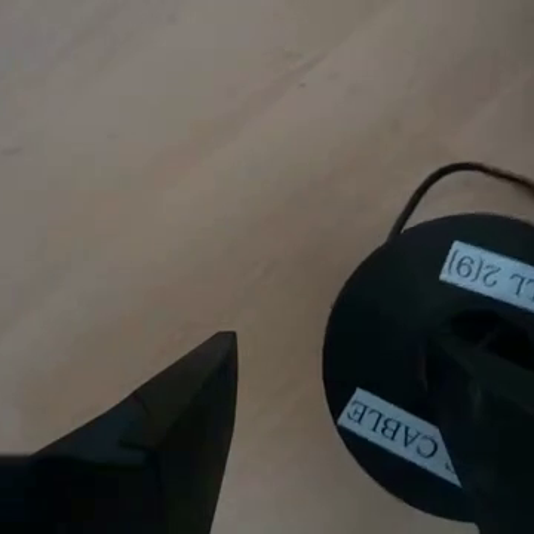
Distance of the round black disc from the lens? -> Around 10.9 centimetres
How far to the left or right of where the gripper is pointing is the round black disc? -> 1.4 centimetres right
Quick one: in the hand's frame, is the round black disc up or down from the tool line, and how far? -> 1.1 centimetres up
